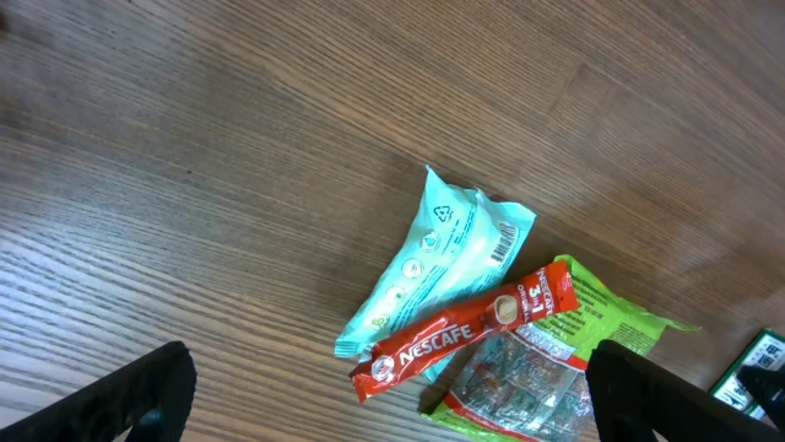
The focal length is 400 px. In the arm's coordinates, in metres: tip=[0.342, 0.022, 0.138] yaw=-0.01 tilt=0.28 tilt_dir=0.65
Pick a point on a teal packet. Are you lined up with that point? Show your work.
Teal packet: pixel (470, 231)
Where the gripper would land: (334, 207)
Offset right in the picture ≈ 0.073 m
Offset up in the picture ≈ -0.009 m
Picture right, in the arm's axes = (cos(yaw), sin(yaw)) = (cos(-0.01), sin(-0.01)) = (1.000, -0.010)
Picture up, in the arm's axes = (-sin(yaw), cos(yaw)) = (0.010, 1.000)
Move = offset right · picture right + offset up · picture up = 0.073 · (1.000, -0.010) + (-0.009) · (0.010, 1.000) = (0.073, -0.010) m
Goal = tip + move = (0.342, 0.022) + (0.073, -0.010) = (0.415, 0.012) m
Length of the move = √(0.073² + (-0.010)²) = 0.074 m
Lined up (within 0.02 m)? 0.074 ≥ 0.02, so no
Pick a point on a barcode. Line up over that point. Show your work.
Barcode: pixel (508, 231)
Where the gripper would land: (334, 207)
Offset right in the picture ≈ 0.102 m
Offset up in the picture ≈ -0.014 m
Picture right, in the arm's axes = (cos(yaw), sin(yaw)) = (cos(-0.01), sin(-0.01)) = (1.000, -0.010)
Picture up, in the arm's axes = (-sin(yaw), cos(yaw)) = (0.010, 1.000)
Move = offset right · picture right + offset up · picture up = 0.102 · (1.000, -0.010) + (-0.014) · (0.010, 1.000) = (0.102, -0.015) m
Goal = tip + move = (0.342, 0.022) + (0.102, -0.015) = (0.444, 0.007) m
Length of the move = √(0.102² + (-0.015)²) = 0.103 m
Lined up before moving (within 0.02 m)? 0.103 ≥ 0.02, so no
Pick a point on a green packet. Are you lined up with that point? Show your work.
Green packet: pixel (519, 399)
Where the gripper would land: (334, 207)
Offset right in the picture ≈ 0.127 m
Offset up in the picture ≈ -0.146 m
Picture right, in the arm's axes = (cos(yaw), sin(yaw)) = (cos(-0.01), sin(-0.01)) = (1.000, -0.010)
Picture up, in the arm's axes = (-sin(yaw), cos(yaw)) = (0.010, 1.000)
Move = offset right · picture right + offset up · picture up = 0.127 · (1.000, -0.010) + (-0.146) · (0.010, 1.000) = (0.126, -0.147) m
Goal = tip + move = (0.342, 0.022) + (0.126, -0.147) = (0.468, -0.125) m
Length of the move = √(0.126² + (-0.147)²) = 0.194 m
Lined up (within 0.02 m)? 0.194 ≥ 0.02, so no
